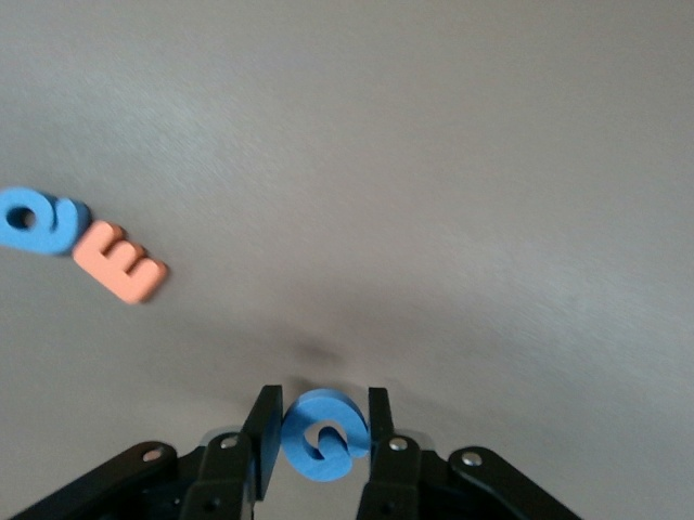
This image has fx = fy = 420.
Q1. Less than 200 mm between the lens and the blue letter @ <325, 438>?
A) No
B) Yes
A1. B

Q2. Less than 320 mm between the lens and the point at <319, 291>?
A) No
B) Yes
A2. B

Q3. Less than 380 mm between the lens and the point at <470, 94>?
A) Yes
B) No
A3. A

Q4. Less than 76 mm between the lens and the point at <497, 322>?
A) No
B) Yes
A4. A

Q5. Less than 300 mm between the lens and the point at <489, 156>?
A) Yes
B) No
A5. A

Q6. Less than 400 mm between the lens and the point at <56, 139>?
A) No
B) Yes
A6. B

